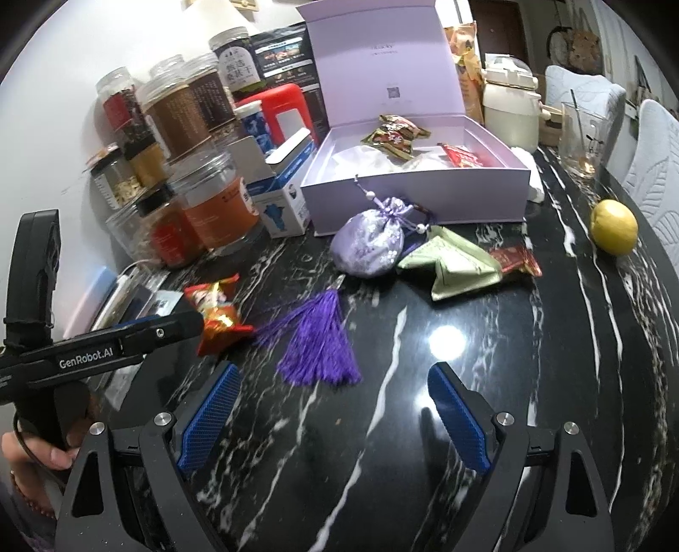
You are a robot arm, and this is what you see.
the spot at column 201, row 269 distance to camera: 28.8 cm
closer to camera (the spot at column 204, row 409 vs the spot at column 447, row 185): The spot at column 204, row 409
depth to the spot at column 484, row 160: 27.5 cm
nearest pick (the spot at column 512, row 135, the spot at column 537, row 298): The spot at column 537, row 298
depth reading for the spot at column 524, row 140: 26.9 cm
